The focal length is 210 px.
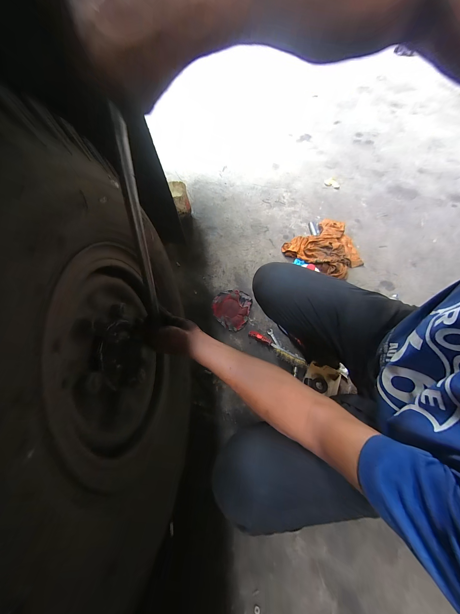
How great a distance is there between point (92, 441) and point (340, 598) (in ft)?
2.400

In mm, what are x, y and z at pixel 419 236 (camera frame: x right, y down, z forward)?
(909, -338, 1000)

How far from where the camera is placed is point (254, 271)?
100.1 cm

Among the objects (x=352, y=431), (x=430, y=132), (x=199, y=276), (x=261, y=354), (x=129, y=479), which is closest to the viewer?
(x=352, y=431)

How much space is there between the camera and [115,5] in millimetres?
135

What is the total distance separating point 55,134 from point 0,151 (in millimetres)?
114

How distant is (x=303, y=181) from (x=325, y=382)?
1127 millimetres

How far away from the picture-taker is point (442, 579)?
149mm

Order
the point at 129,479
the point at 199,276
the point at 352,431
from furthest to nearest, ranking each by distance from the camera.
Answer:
the point at 199,276, the point at 129,479, the point at 352,431

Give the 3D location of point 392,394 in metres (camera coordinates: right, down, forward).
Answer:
(0.233, 0.125, 0.297)

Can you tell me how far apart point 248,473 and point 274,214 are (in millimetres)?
1128

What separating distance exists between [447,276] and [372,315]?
0.811m

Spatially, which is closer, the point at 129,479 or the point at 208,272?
the point at 129,479

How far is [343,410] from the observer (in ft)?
0.999

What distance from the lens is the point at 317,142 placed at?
1.366 metres

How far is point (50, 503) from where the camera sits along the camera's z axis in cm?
18.0

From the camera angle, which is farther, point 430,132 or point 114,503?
point 430,132

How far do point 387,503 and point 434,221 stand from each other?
4.422 feet

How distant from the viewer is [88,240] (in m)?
0.307

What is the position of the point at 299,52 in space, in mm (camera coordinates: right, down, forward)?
(69, -249, 208)

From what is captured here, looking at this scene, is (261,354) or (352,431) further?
(261,354)

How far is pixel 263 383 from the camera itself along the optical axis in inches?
13.41

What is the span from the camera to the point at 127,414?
0.420 meters
